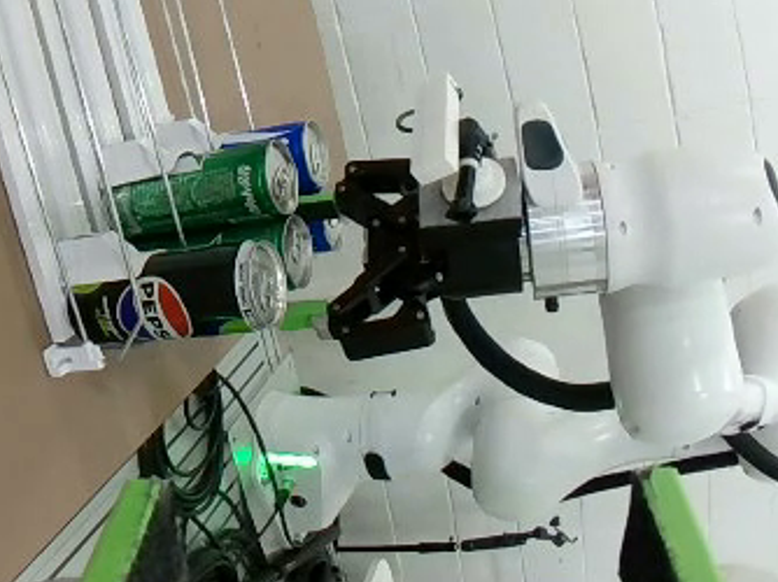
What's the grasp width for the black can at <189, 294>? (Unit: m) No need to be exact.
0.05
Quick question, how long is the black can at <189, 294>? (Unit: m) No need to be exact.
0.13
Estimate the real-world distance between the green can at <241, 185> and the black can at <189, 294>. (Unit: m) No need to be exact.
0.09
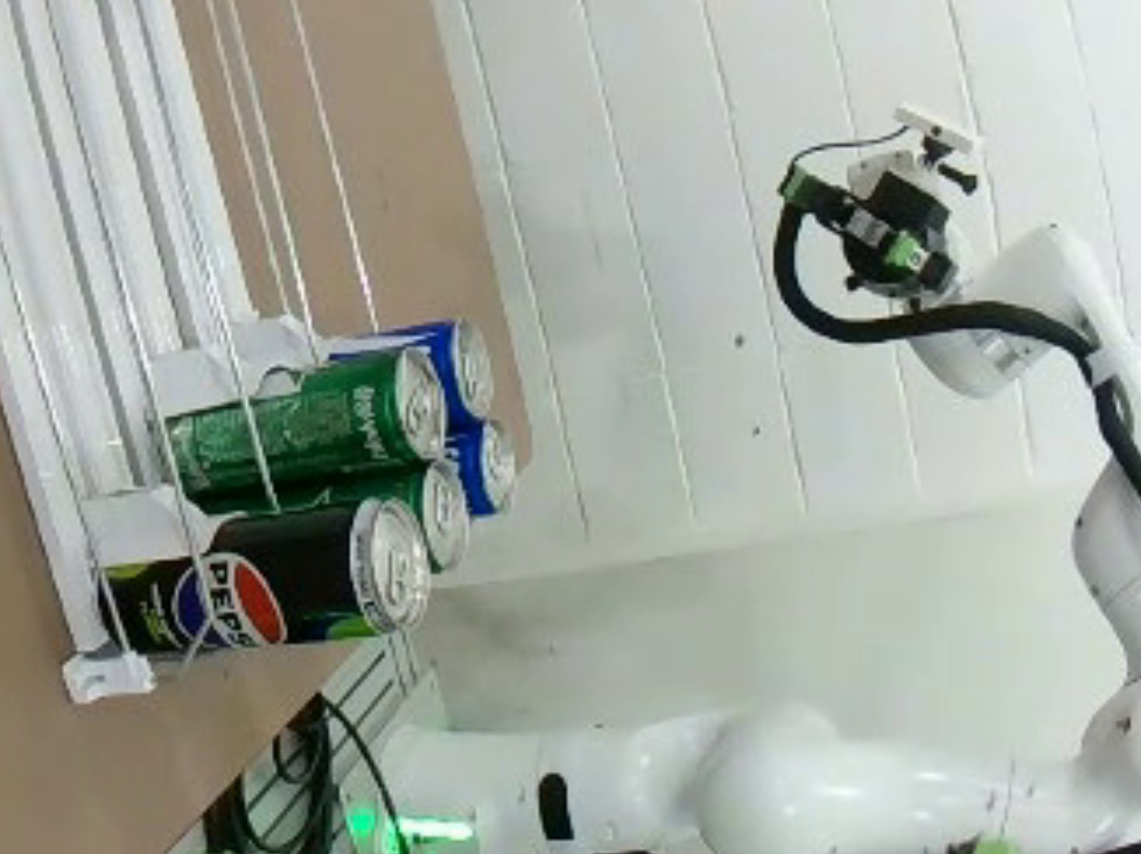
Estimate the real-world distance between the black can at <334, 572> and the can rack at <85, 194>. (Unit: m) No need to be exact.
0.22
